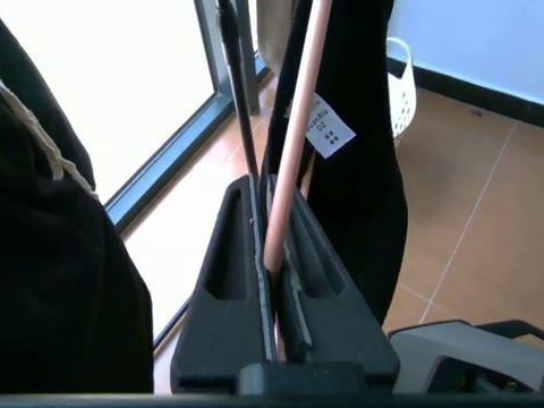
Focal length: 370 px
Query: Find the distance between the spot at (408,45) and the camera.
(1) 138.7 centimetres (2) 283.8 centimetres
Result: 1
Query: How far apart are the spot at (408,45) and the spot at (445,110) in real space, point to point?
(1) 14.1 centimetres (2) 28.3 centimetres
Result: 2
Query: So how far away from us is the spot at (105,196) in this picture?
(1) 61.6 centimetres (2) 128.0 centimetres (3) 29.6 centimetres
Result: 2
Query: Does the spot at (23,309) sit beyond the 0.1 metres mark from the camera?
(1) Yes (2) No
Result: 1
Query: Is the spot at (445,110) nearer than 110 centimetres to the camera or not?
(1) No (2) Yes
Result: 1
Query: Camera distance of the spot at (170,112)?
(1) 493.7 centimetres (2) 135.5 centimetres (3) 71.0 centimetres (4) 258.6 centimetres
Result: 2
